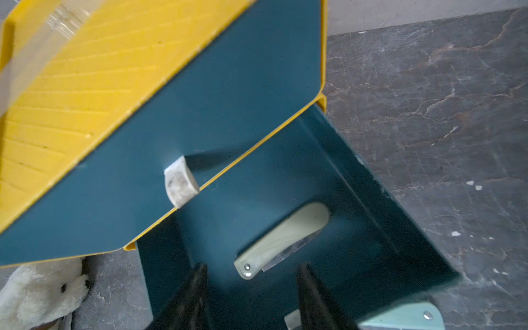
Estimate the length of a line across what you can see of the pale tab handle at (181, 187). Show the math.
Actual size: about 2.0 cm
Endpoints: (170, 164), (188, 201)
Size in pixels = sqrt((188 - 170)^2 + (201 - 164)^2) = 41 px
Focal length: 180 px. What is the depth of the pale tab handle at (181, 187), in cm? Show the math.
Depth = focal length * actual size / size in pixels = 180 * 2.0 / 41 = 8.8 cm
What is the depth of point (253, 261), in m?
0.170
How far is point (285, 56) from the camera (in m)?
0.076
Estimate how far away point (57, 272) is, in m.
0.303
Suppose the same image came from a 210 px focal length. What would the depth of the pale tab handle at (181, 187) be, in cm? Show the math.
Depth = focal length * actual size / size in pixels = 210 * 2.0 / 41 = 10.2 cm
